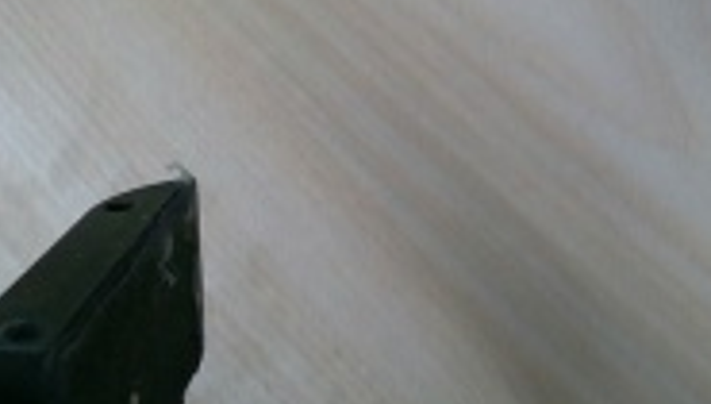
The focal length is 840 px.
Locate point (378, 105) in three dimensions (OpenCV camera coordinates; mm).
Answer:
(5, -19, 163)

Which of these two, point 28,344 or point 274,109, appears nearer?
point 28,344

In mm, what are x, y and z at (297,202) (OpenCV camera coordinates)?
(-11, 0, 165)

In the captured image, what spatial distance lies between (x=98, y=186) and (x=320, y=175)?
0.151 feet

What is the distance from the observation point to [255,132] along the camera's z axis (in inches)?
6.58

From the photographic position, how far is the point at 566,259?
0.514 feet

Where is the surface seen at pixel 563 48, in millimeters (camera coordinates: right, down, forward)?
(40, -30, 158)

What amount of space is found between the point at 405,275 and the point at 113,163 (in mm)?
63

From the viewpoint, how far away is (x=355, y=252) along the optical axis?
16.3 centimetres

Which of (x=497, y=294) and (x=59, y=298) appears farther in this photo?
(x=497, y=294)

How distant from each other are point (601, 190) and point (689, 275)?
0.89 inches

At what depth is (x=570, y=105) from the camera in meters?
0.158

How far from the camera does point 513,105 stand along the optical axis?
0.159 m

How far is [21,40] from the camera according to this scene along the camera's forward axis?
176 mm

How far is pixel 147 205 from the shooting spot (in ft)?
0.291

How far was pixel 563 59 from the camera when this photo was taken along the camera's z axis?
6.23 inches

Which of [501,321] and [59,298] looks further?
[501,321]

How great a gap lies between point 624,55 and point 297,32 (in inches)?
2.52

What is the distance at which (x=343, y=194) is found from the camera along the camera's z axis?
16.4cm

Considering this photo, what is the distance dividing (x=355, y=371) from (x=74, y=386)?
0.326ft
